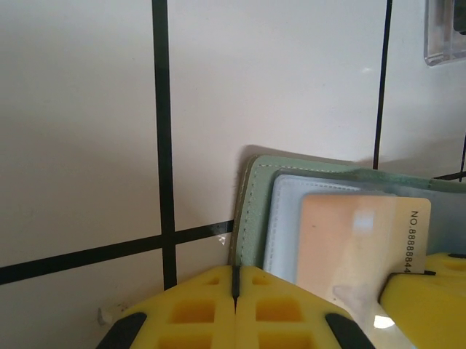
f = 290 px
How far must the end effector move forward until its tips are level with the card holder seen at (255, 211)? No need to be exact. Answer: 1 cm
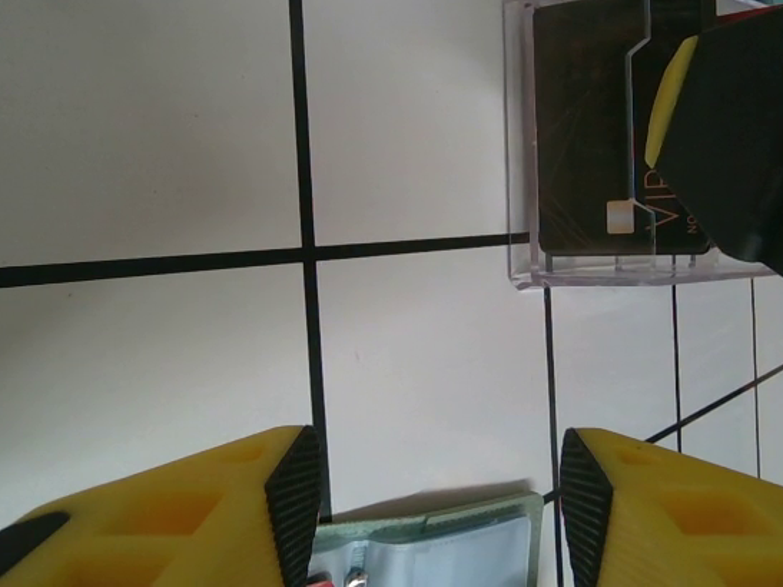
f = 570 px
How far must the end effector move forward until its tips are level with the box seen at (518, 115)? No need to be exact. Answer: 14 cm
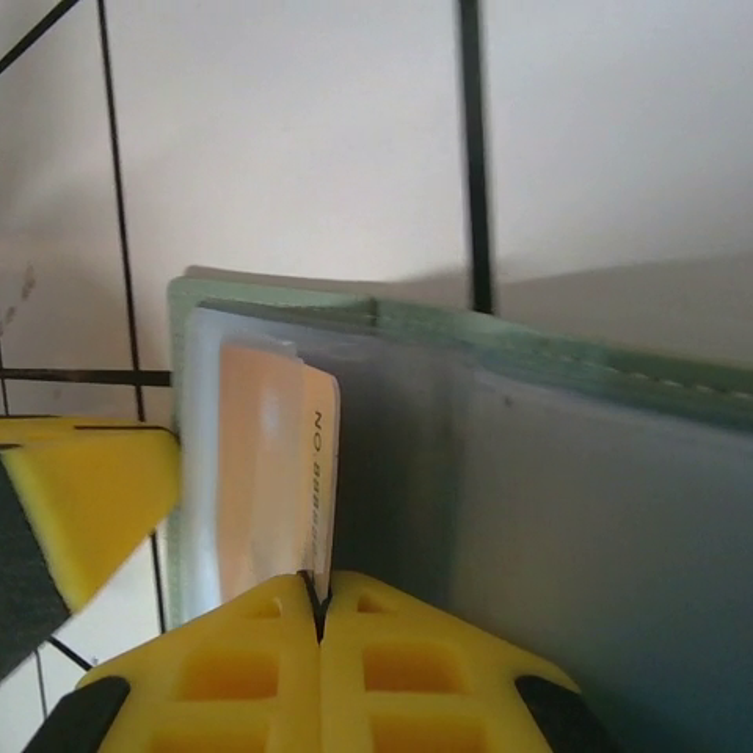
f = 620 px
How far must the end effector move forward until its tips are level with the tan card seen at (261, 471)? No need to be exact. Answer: 3 cm
